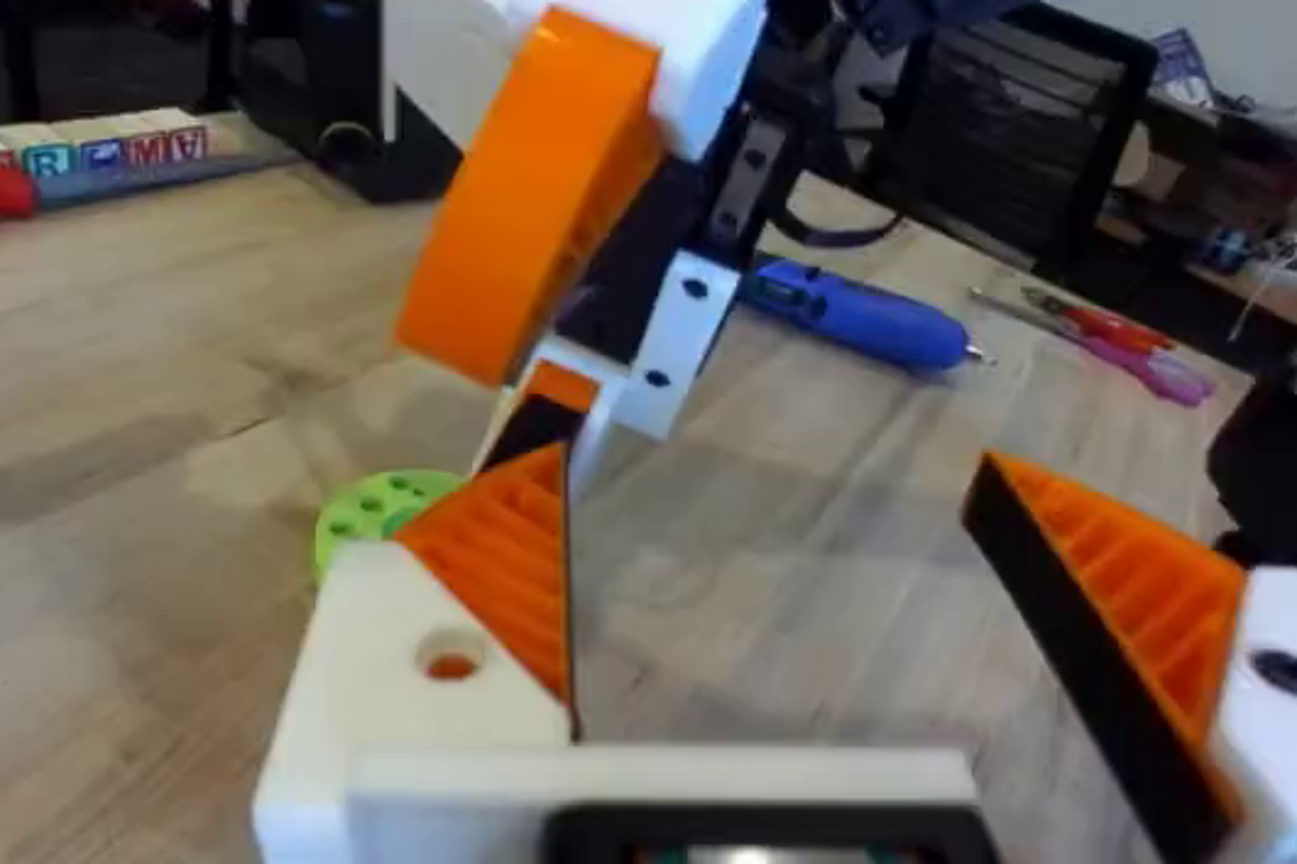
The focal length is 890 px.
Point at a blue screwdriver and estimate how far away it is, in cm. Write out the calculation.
Pixel: (882, 324)
Opposite edges: (858, 350), (878, 290)
Apparent size = sqrt((878 - 858)^2 + (350 - 290)^2) = 63 px
Real size: about 4.3 cm
Distance from the camera = focal length * real size / apparent size = 890 * 4.3 / 63 = 60.7 cm
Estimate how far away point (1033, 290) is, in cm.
82.3
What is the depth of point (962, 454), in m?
0.562
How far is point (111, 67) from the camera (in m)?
2.743
